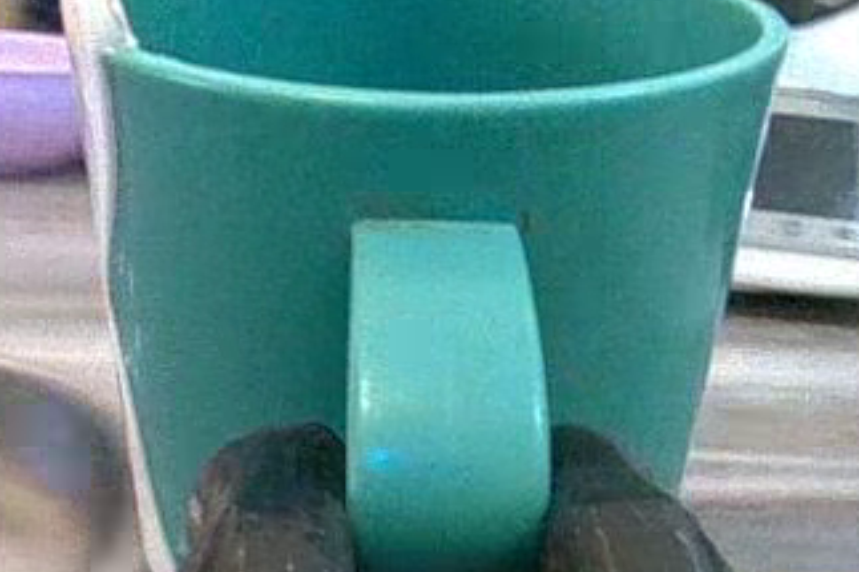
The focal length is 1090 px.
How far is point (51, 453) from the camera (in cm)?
27.0
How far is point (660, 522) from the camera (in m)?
0.074
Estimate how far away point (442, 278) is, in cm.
8.8
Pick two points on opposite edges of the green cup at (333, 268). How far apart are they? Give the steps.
Real span ≈ 6.9 cm
Opposite edges: (107, 246), (718, 308)
Span in the image = sqrt((718 - 107)^2 + (308 - 246)^2) = 614 px
